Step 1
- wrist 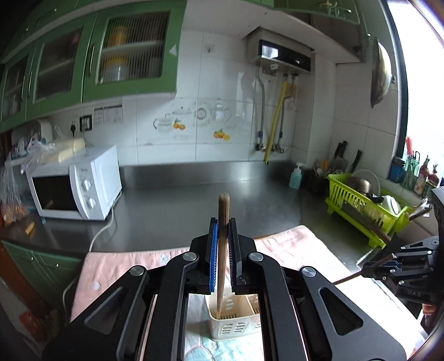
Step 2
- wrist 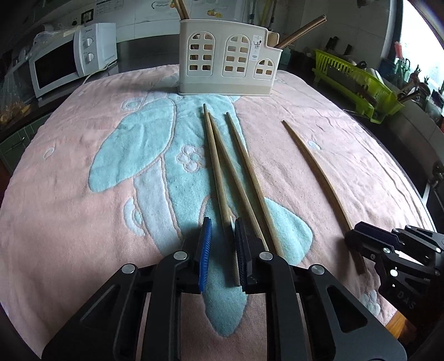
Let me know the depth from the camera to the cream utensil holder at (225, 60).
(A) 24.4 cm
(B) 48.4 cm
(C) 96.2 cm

A

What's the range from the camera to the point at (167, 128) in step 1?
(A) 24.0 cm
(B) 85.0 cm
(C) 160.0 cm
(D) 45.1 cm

B

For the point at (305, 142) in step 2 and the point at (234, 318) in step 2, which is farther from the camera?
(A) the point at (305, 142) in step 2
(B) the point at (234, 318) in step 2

A

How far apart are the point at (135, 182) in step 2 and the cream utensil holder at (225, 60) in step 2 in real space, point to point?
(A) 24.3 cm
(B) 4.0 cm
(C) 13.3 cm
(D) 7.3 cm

A

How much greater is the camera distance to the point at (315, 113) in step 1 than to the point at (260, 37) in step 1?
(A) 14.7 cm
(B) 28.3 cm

B

